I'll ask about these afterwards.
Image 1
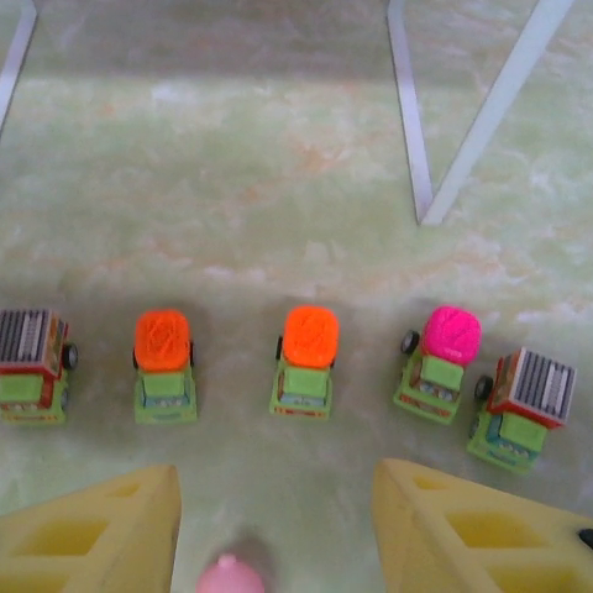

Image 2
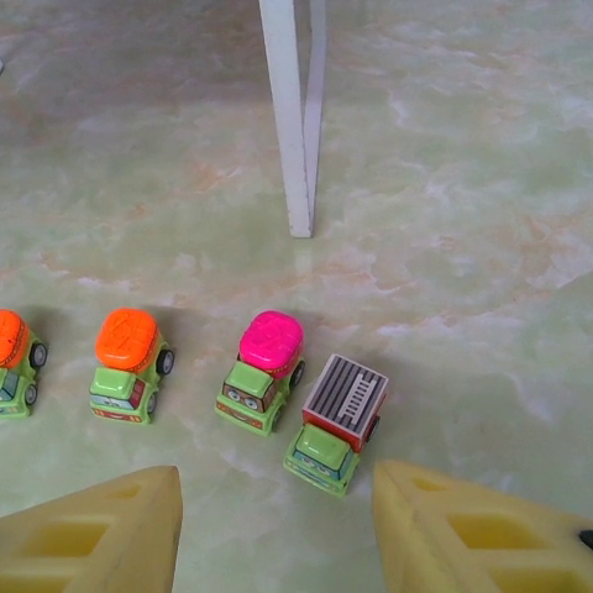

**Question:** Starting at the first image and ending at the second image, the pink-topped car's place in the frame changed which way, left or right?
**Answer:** Left

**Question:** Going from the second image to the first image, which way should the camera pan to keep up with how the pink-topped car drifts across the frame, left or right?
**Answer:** Right

